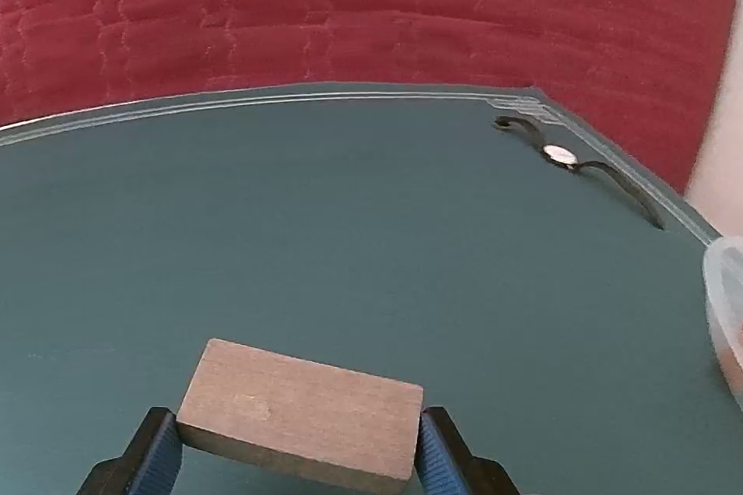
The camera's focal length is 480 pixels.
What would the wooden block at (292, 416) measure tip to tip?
0.059m
